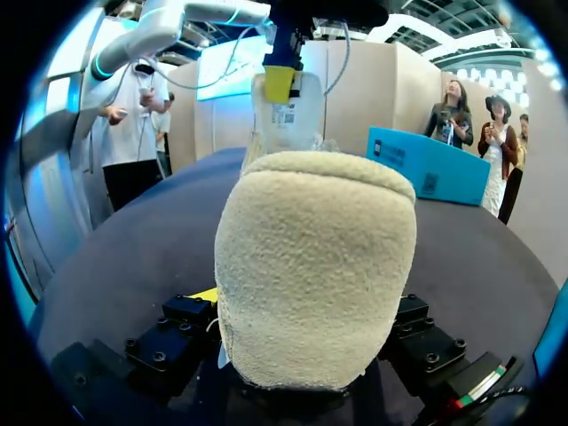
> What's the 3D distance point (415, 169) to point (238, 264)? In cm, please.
43.2 centimeters
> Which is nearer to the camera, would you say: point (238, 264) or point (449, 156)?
point (238, 264)
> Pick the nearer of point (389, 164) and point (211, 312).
point (211, 312)
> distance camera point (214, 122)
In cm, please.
163.6 centimeters
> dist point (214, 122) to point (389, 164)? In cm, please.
182.0 centimeters
